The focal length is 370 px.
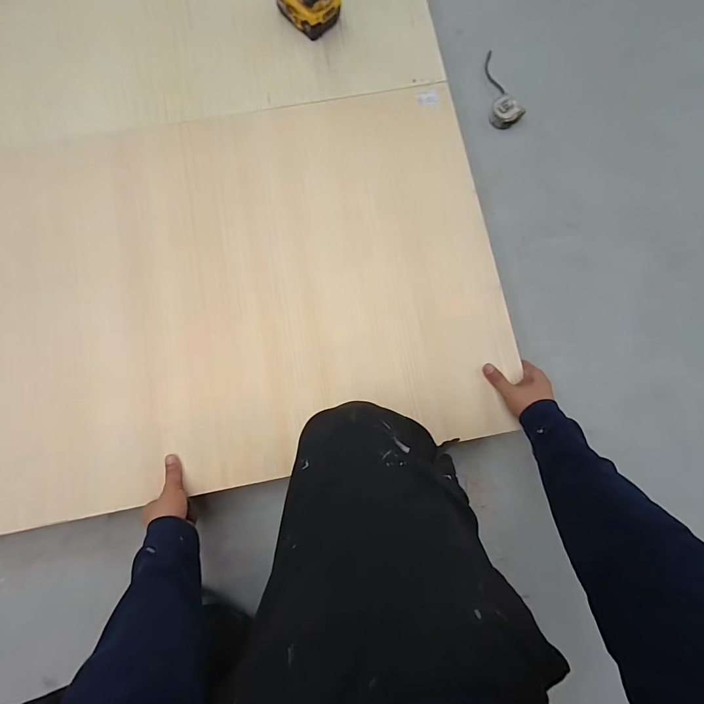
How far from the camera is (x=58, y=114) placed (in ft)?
2.212

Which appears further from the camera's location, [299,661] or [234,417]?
[234,417]

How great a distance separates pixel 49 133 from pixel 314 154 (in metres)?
0.481

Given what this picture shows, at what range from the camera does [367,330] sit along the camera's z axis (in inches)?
25.47

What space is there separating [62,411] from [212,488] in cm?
29.0

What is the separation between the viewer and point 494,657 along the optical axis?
1.094ft

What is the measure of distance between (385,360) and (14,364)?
63.9 cm

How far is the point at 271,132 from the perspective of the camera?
0.681 meters

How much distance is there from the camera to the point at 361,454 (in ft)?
1.310

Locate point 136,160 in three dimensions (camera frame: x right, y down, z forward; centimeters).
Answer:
(-39.3, -35.0, 67.9)

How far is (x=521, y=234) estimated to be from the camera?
787mm

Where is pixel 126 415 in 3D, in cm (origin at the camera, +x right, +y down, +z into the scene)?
(-37.4, 10.6, 61.8)

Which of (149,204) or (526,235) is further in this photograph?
(526,235)

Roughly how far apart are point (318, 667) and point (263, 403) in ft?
1.231

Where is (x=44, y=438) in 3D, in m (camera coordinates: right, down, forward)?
(-0.516, 0.145, 0.625)

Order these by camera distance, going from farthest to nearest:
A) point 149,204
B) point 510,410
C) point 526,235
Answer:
point 526,235 → point 149,204 → point 510,410

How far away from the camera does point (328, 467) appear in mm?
400

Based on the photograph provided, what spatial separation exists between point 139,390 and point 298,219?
0.400 meters

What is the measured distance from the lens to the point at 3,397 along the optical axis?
631 mm

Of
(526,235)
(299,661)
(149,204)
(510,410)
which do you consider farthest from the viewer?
(526,235)

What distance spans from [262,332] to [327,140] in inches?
14.54

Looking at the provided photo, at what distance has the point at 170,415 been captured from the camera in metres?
0.613

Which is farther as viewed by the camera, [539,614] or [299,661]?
[539,614]
